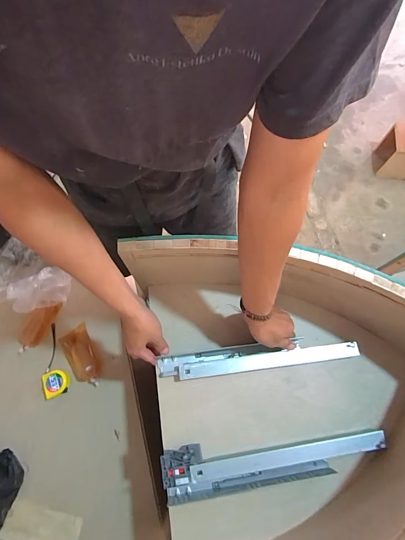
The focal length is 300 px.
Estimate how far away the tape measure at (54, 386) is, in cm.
84.2
